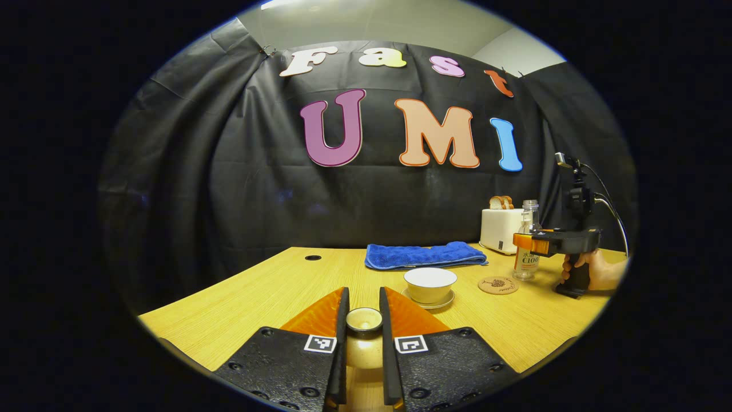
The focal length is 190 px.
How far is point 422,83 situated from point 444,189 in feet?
1.725

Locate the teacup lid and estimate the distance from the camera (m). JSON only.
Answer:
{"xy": [364, 320], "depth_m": 0.095}

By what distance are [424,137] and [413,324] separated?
0.640 metres

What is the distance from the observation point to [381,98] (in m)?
0.582

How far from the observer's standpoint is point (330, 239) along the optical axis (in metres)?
0.658

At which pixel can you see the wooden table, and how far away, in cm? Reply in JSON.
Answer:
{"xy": [274, 292], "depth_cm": 28.3}

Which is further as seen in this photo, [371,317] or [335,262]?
[335,262]

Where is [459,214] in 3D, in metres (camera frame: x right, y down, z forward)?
(0.334, 0.021, 0.635)

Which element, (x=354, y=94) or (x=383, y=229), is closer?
(x=354, y=94)

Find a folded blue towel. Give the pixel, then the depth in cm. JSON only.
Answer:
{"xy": [426, 254], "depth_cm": 43.9}

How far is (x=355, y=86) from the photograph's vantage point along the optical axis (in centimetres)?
57.8

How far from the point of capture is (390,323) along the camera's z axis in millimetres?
87

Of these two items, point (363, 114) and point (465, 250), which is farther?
point (363, 114)

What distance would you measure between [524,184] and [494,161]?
212mm

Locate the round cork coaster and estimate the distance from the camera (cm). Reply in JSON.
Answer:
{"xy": [498, 285], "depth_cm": 27.0}

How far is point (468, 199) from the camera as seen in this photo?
2.054 ft

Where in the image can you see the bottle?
(527,264)

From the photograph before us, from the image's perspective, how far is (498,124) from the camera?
58.7 cm

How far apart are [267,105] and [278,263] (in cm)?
70.4

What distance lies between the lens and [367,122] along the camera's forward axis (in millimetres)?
590

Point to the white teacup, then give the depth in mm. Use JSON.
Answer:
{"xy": [430, 283], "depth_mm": 241}

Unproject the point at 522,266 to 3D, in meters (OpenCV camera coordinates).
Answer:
(0.313, 0.131, 0.263)

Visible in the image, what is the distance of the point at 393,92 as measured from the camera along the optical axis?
22.85 inches
